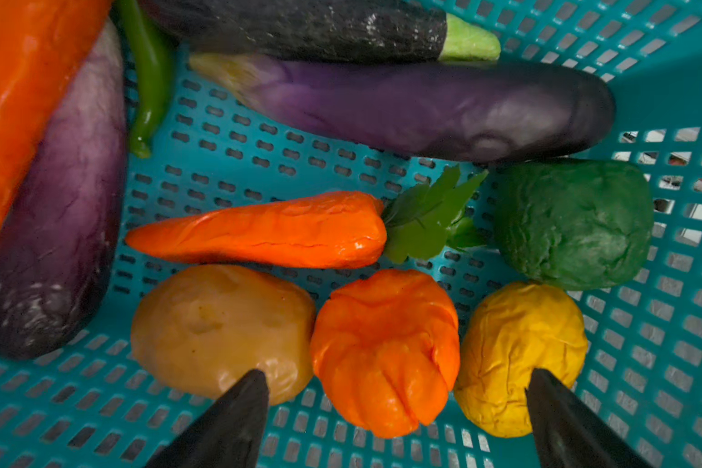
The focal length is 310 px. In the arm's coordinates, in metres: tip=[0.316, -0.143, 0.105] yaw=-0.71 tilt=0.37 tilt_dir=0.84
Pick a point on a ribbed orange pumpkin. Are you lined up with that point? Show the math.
Ribbed orange pumpkin: at (385, 351)
Going straight down, the gripper lands at: (392, 336)
Error right in the image ≈ -0.004 m
Error up in the image ≈ -0.005 m
Image right, in the arm's axes = (cos(yaw), sin(yaw)) = (cos(-0.71), sin(-0.71)) = (0.758, -0.652)
Image up, in the arm's axes = (-sin(yaw), cos(yaw)) = (0.652, 0.758)
Move = error right × image right + error up × image up = -0.004 × (0.758, -0.652) + (-0.005) × (0.652, 0.758) = (-0.006, -0.001) m
Target = tip + move = (0.316, -0.143) + (-0.006, -0.001) = (0.310, -0.144) m
Distance to move = √((-0.006)² + (-0.001)²) = 0.006 m
Lined up (within 0.02 m)? 0.006 < 0.02, so yes
